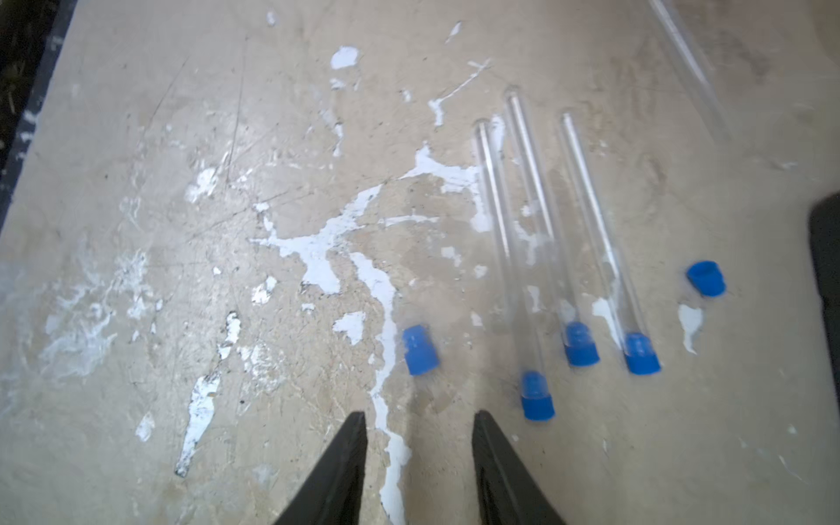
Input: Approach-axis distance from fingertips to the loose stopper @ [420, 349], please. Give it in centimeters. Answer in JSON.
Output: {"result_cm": 5.5}
